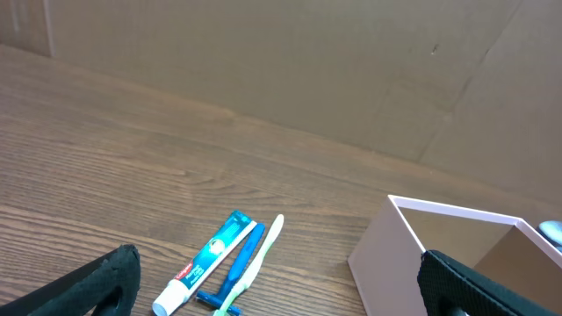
> Left of the end effector or right of it, where's the toothpaste near (239,225)?
A. right B. left
B
> how far is the toothpaste near (239,225) in front of gripper along the direction its pointing
A. 0.182 meters B. 0.096 meters
A
